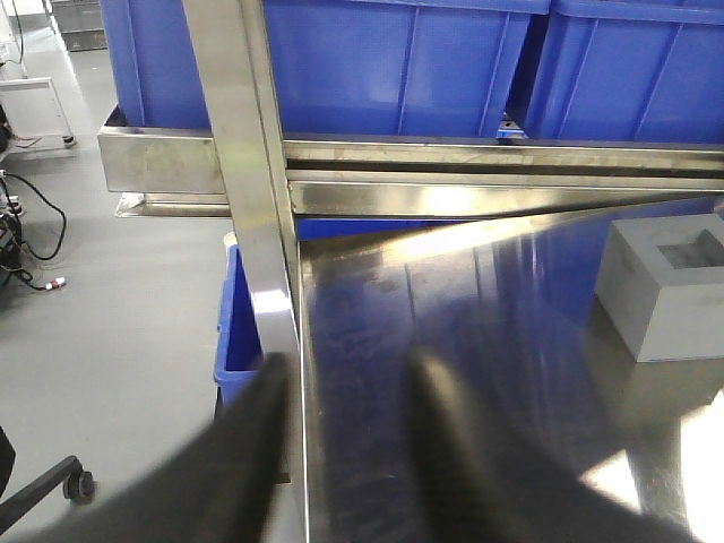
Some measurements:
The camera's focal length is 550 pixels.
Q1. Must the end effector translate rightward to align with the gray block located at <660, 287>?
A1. Yes.

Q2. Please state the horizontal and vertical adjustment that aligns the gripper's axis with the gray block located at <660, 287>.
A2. Right 0.230 m, down 0.105 m.

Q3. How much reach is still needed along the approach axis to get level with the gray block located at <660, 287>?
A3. 0.264 m.

